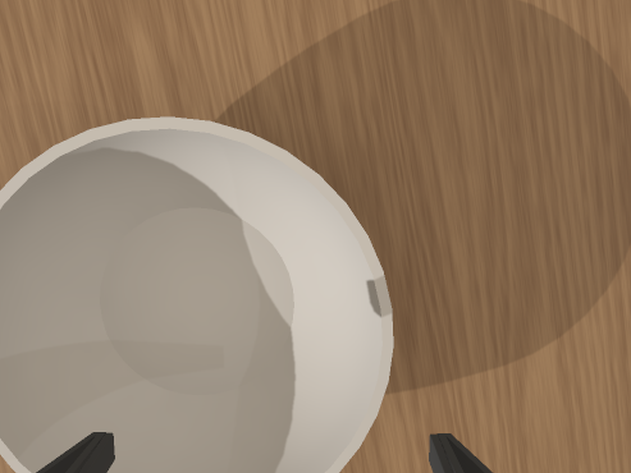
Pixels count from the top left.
<question>Estimate the camera's range to the bowl at (174, 324).
(A) 43.2 centimeters
(B) 19.8 centimeters</question>
<answer>B</answer>
<question>The point at (611, 24) is how far from the bowl at (174, 324)?
(A) 3.7 centimeters
(B) 36.1 centimeters
(C) 16.9 centimeters
(D) 7.9 centimeters</question>
<answer>C</answer>
<question>What's the camera depth reading for the point at (611, 24)?
(A) 41.5 centimeters
(B) 18.9 centimeters</question>
<answer>B</answer>
<question>How far does the point at (607, 395) lie from the point of view of this shot?
(A) 21.0 centimeters
(B) 43.2 centimeters</question>
<answer>A</answer>
<question>Estimate depth: the point at (53, 275).
(A) 12.2 centimeters
(B) 18.4 centimeters</question>
<answer>B</answer>
<question>Is the point at (248, 44) less than 30 centimeters from the camera?
(A) Yes
(B) No</question>
<answer>A</answer>
